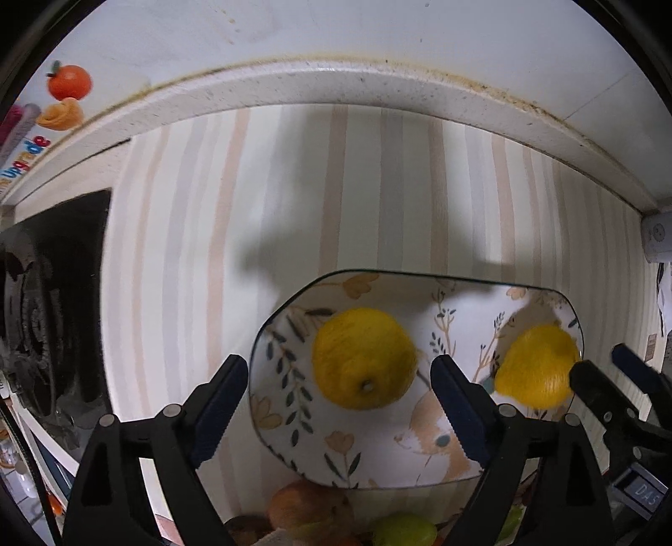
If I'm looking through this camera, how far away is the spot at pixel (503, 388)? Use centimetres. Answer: That's 14 cm.
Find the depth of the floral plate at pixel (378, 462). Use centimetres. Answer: It's about 16 cm away.
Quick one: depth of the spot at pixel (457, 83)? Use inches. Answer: About 5 in from the camera.
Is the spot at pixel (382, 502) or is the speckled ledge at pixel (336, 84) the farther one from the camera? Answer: That's the spot at pixel (382, 502).
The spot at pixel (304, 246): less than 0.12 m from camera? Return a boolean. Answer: False
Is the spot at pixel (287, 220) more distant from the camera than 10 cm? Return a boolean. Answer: True
